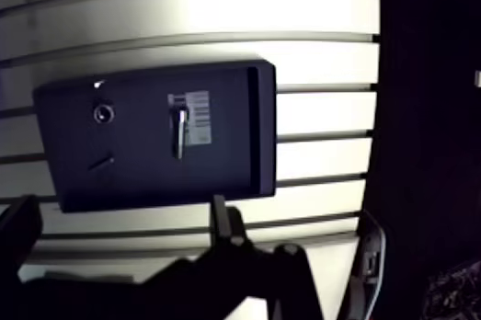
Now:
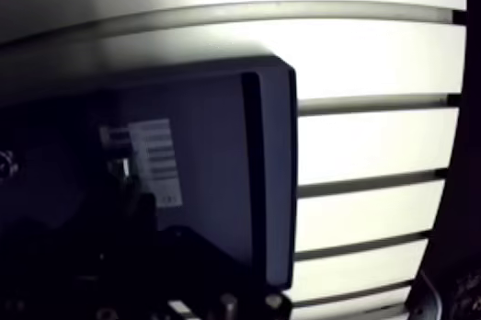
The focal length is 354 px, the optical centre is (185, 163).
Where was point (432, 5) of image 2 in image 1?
[359, 32]
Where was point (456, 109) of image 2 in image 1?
[375, 93]
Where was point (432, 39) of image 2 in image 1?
[357, 51]
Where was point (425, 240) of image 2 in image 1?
[363, 180]
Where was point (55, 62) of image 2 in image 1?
[143, 56]
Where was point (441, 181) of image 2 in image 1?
[369, 139]
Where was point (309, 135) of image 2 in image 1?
[283, 105]
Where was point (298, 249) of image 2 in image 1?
[277, 177]
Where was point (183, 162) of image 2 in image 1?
[214, 116]
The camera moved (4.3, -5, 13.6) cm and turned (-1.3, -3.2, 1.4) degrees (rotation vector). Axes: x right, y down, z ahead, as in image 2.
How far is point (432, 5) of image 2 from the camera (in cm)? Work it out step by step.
Match in image 1: (359, 32)
Lens distortion: too large to triangulate
Estimated depth ≈ 14.1 cm
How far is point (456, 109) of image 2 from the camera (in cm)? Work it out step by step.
Match in image 1: (375, 93)
Lens distortion: too large to triangulate
Estimated depth ≈ 16.7 cm
